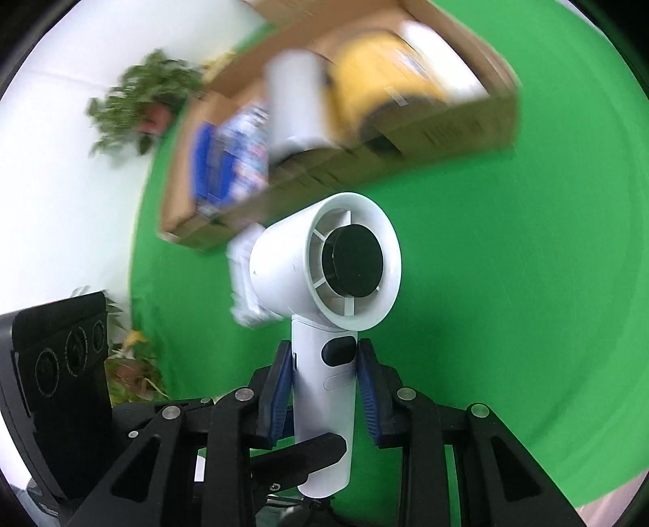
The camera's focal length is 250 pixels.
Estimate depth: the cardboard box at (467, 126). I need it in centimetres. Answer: It's roughly 11.8 centimetres from the lens.
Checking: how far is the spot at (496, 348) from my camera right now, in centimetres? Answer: 13.3 centimetres or so.
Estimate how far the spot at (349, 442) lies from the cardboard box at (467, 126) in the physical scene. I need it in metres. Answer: approx 0.197 metres
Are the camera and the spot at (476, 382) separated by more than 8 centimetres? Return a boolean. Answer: true
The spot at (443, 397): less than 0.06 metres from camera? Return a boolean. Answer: false
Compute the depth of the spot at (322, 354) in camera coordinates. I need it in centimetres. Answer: Close to 9.7 centimetres.
